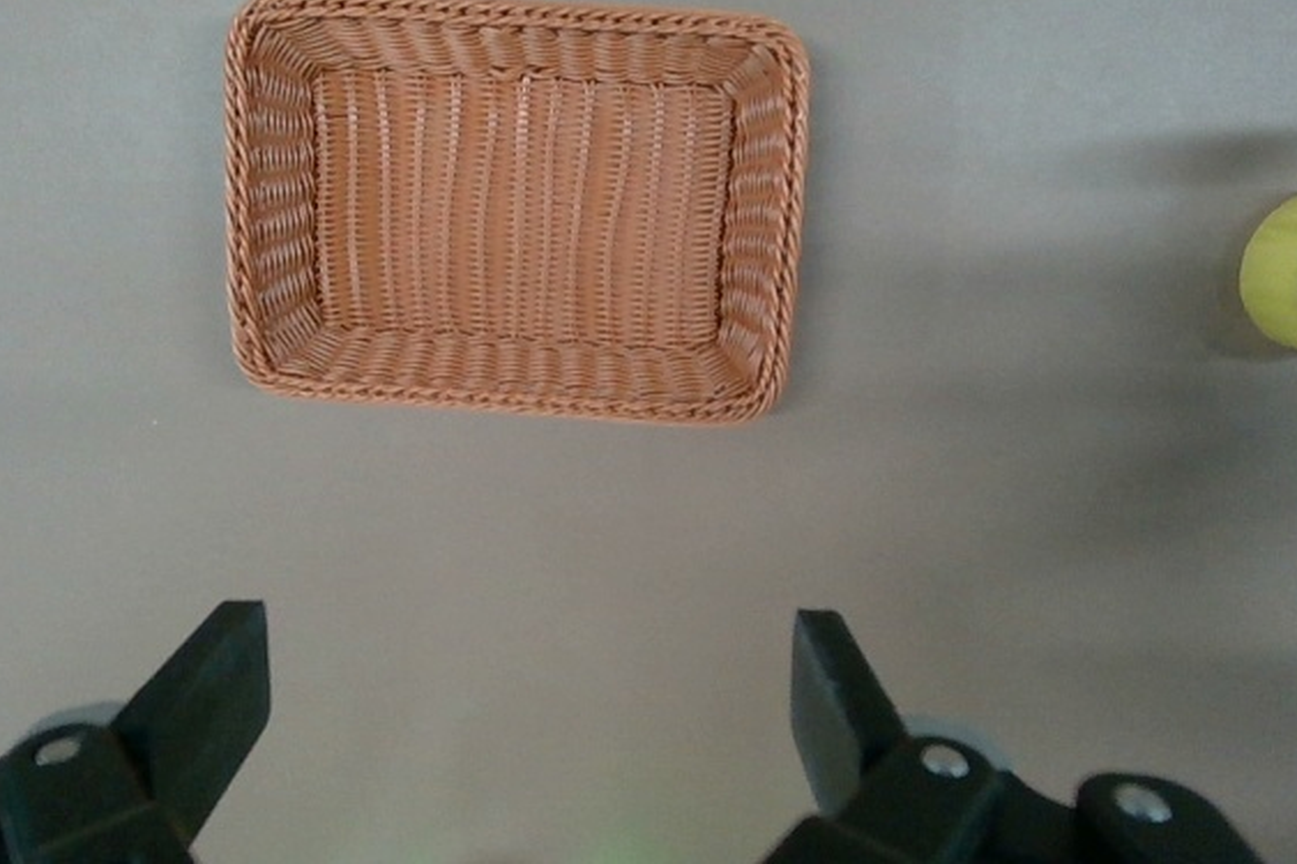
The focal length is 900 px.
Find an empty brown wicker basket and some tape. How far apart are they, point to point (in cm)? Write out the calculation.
Empty brown wicker basket: at (512, 14), depth: about 52.2 cm
Tape: at (1284, 268), depth: about 55.8 cm
Difference across the image: about 50.5 cm
Depth difference = 55.8 - 52.2 = 3.6 cm
Total distance = sqrt(difference across the image^2 + depth difference^2) = sqrt(50.5^2 + 3.6^2) = 50.6 cm
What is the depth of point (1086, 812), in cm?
9.7
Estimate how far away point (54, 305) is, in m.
0.616
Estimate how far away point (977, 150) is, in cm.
58.3
